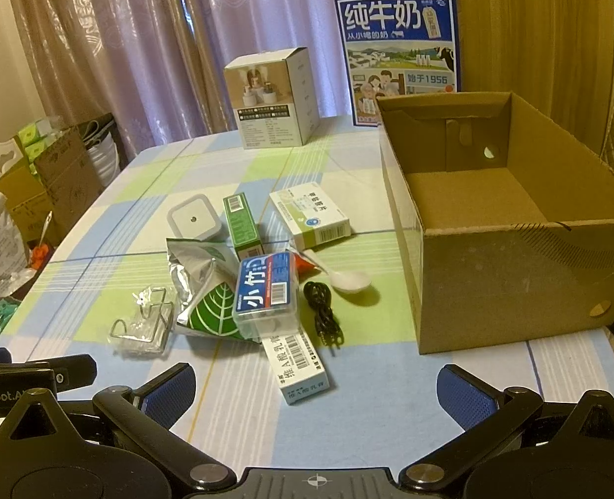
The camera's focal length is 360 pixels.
From where the picture was taken, the empty box near (530,278) is about 24.3 cm away.
Comparing how far the point at (127,66) and the clutter near (264,295) are from the camera, the nearer is the clutter near (264,295).
The point at (486,104) and the clutter near (264,295) sit about 41.9 cm from each other.
